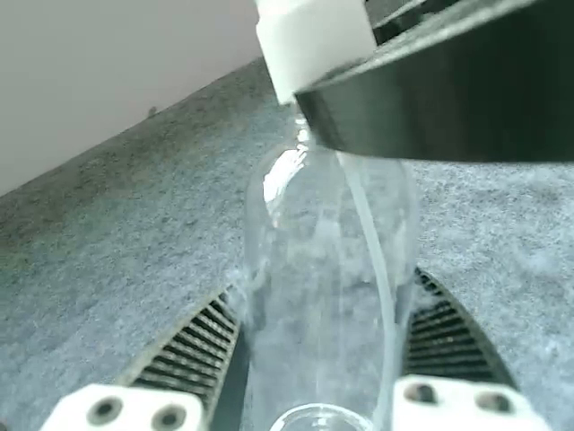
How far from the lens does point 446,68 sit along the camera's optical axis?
0.049 metres

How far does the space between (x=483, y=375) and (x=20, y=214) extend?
16.29 inches

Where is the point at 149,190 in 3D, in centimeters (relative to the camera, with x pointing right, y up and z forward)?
(-12.4, 2.1, 36.8)

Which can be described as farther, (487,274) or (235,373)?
(487,274)

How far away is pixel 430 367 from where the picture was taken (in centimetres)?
8.8

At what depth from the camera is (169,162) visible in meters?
0.397

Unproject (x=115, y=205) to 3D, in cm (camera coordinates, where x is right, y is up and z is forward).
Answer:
(-15.2, 0.8, 36.1)

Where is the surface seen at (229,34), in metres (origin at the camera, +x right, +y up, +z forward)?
(-0.069, 0.217, 0.491)

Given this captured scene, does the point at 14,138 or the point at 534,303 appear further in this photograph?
the point at 14,138

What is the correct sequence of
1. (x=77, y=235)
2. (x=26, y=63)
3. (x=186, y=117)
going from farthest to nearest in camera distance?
(x=186, y=117)
(x=26, y=63)
(x=77, y=235)

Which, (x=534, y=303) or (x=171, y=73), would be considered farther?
(x=171, y=73)

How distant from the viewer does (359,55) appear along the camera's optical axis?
8.9 centimetres

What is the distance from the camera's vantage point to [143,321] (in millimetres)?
259

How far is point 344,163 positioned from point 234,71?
1.513ft

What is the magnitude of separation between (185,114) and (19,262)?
23.2 cm

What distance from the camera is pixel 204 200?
13.49 inches

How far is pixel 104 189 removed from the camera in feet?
1.261

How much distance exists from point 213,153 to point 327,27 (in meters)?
0.319

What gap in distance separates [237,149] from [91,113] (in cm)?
16.9

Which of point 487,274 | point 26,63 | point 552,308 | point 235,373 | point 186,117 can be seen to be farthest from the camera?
point 186,117

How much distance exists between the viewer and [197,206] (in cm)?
33.7

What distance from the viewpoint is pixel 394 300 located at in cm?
10.4
